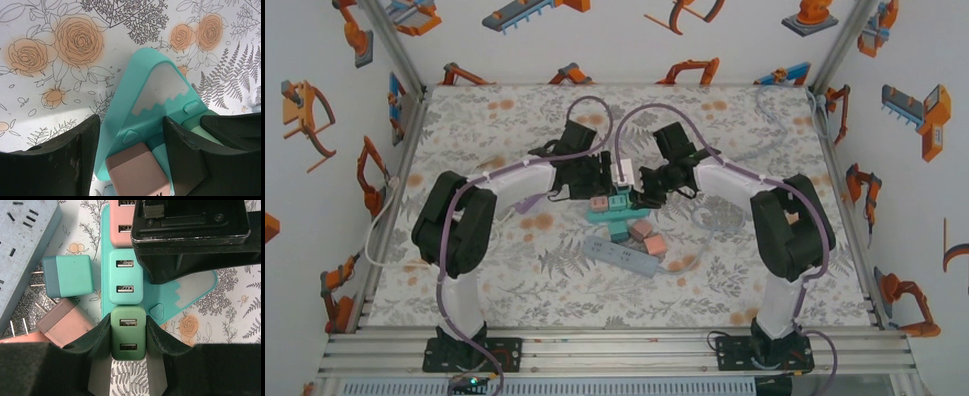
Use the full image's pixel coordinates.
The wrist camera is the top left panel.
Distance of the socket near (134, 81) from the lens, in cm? It's roughly 12.7 centimeters from the lens.
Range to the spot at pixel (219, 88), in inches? The camera is 8.9 inches from the spot at pixel (219, 88).
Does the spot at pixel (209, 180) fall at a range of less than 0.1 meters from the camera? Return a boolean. true
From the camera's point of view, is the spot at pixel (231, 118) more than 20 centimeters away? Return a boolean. false
